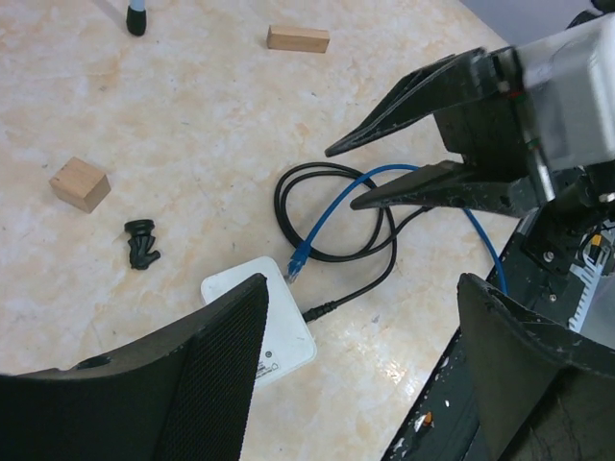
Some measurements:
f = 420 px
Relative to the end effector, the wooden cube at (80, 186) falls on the left.
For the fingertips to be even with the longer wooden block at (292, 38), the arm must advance 43 cm.
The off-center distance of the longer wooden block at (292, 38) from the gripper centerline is 9 cm to the left.
